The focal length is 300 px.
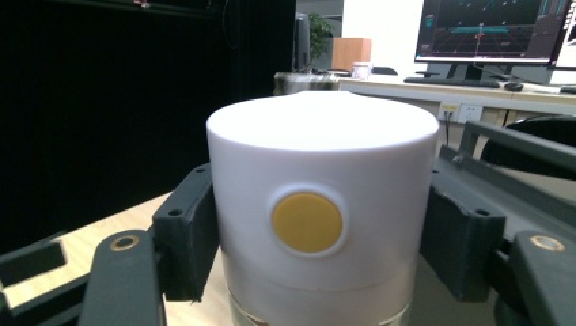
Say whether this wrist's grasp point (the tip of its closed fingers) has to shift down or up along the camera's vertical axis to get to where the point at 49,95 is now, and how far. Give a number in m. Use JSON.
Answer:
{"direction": "up", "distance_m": 0.264}

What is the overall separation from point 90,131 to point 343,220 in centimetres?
144.1

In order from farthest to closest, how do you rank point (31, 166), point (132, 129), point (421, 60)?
point (421, 60)
point (132, 129)
point (31, 166)

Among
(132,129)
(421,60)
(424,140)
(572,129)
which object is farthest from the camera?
(421,60)

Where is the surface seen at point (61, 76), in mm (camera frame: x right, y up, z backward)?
(-852, 331, -1111)

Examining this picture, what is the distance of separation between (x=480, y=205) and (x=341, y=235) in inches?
1.54

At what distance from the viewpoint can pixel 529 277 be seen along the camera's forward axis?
5.7 centimetres

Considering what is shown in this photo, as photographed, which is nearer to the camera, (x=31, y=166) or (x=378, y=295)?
(x=378, y=295)

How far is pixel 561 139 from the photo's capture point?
68.3 cm

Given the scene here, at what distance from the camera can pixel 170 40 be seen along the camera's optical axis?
1.41m

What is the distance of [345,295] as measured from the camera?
6.6cm

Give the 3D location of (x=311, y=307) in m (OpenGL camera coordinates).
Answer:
(0.006, -0.033, -0.067)

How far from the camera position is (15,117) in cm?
103.9

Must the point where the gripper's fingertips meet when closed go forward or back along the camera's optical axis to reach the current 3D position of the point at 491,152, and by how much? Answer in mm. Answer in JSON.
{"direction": "forward", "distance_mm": 692}

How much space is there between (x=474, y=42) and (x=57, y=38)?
1863 mm

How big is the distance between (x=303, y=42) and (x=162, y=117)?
125.9cm

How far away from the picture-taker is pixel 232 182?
6.7cm

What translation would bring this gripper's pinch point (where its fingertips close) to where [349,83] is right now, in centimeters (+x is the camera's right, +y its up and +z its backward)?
(34.6, 45.8, -153.6)

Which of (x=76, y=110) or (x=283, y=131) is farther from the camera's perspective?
(x=76, y=110)

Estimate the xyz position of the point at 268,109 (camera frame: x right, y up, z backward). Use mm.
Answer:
(-5, 15, -79)

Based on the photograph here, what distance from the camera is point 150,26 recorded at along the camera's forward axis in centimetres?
132.0

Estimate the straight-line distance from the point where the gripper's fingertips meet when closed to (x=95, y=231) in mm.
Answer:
359

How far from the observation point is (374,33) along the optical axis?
3.96 m

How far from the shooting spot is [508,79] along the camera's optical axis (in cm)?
152.0

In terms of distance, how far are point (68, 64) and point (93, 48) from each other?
114 mm

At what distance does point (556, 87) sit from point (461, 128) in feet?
1.48

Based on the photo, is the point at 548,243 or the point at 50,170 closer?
the point at 548,243
